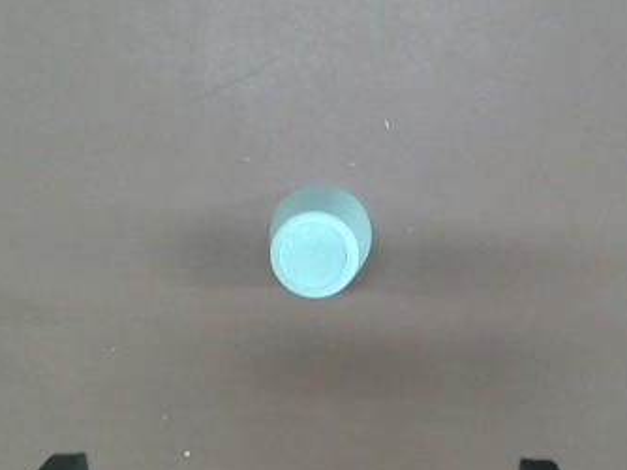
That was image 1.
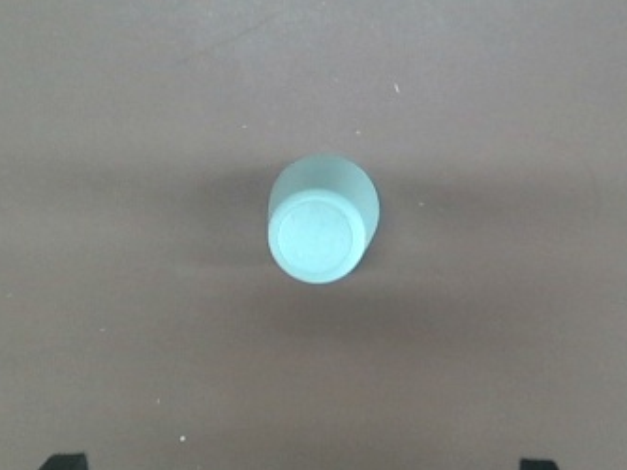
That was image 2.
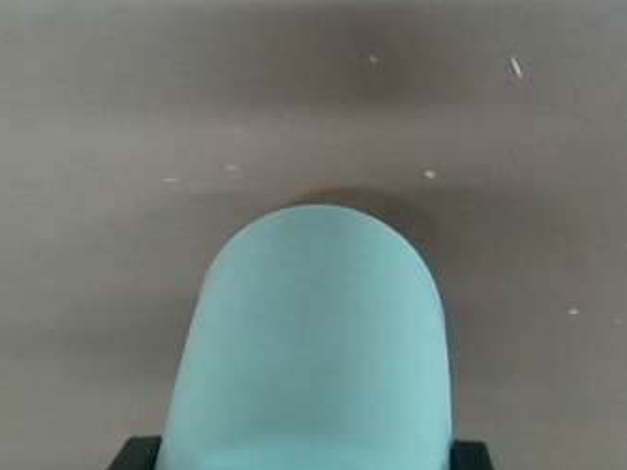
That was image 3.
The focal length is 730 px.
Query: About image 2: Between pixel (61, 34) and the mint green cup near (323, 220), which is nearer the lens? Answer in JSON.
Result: {"estimate": "mint green cup near (323, 220)"}
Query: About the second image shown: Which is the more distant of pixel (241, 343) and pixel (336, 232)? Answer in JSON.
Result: {"estimate": "pixel (241, 343)"}
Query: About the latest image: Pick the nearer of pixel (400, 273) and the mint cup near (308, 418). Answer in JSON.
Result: {"estimate": "mint cup near (308, 418)"}
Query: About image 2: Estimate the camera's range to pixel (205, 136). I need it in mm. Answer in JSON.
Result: {"estimate_mm": 493}
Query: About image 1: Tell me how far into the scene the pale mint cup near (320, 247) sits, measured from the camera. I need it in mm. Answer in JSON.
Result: {"estimate_mm": 462}
